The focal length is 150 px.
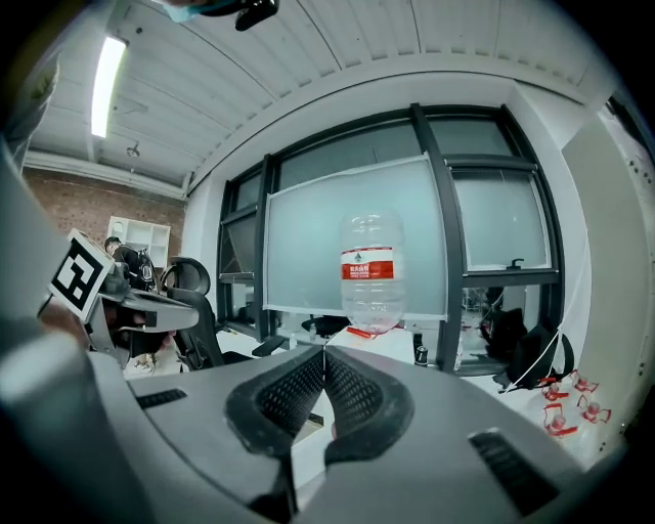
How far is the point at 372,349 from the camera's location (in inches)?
17.00

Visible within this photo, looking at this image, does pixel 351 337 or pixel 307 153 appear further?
pixel 307 153

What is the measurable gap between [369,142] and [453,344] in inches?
66.54

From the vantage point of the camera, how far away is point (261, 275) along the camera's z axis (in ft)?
4.87

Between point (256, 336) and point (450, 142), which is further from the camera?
point (256, 336)

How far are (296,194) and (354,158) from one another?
2.095ft

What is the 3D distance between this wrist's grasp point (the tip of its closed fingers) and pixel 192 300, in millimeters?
584

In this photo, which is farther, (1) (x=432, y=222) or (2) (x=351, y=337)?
(1) (x=432, y=222)

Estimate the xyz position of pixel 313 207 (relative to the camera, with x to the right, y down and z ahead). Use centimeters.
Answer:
(-12.2, -52.5, 129.8)

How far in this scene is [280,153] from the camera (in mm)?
1478

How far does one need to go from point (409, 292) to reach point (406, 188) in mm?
732

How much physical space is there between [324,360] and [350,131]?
176.3 cm

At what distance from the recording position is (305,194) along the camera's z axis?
52.87 inches

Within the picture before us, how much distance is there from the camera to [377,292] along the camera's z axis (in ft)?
1.49

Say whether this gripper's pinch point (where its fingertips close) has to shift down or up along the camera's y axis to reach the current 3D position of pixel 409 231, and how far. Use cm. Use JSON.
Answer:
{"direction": "up", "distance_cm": 29.3}

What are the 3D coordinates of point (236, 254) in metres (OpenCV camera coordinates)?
(-1.141, -0.162, 1.781)

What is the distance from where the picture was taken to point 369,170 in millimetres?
1090

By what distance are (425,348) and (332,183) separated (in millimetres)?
1397

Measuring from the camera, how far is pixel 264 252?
150.4 centimetres

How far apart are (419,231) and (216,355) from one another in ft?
4.22

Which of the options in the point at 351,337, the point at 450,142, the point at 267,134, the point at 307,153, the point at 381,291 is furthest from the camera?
the point at 307,153

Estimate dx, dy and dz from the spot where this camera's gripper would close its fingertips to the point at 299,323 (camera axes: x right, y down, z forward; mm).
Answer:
(-283, 530, 1414)

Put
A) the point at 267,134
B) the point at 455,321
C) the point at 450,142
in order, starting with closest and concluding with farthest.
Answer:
the point at 455,321, the point at 450,142, the point at 267,134

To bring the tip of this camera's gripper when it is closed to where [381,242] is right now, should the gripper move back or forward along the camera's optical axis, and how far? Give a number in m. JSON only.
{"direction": "forward", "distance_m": 0.347}

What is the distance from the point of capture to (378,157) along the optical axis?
111.4 centimetres

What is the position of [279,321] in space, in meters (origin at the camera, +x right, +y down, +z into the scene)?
(-0.517, 0.594, 1.586)

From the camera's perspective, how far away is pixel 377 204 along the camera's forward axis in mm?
1063
